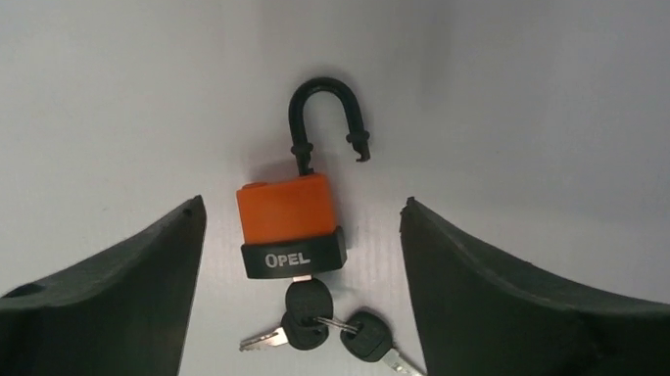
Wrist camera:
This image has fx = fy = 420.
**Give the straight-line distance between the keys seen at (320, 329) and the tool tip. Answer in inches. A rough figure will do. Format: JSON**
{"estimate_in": 3}

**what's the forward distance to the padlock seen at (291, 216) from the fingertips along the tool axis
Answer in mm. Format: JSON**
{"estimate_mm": 16}

